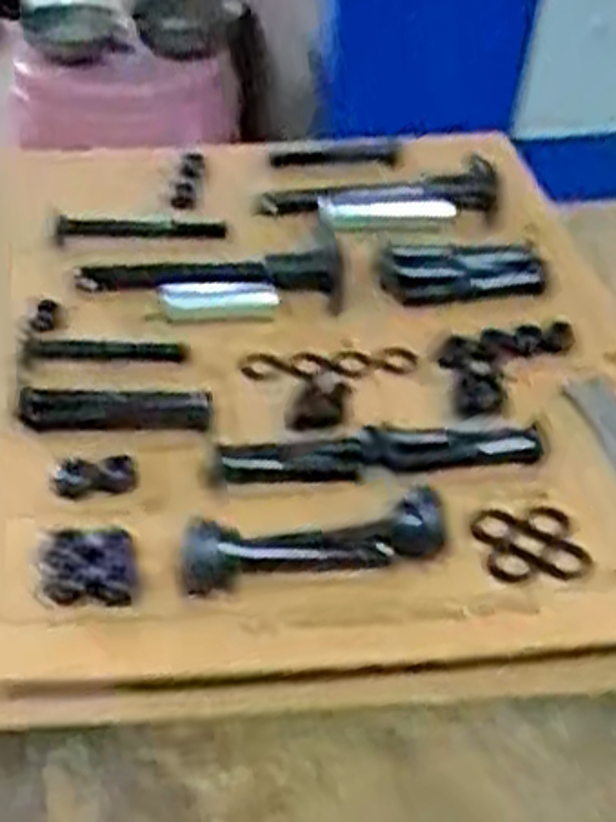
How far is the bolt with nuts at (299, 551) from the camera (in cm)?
44.8
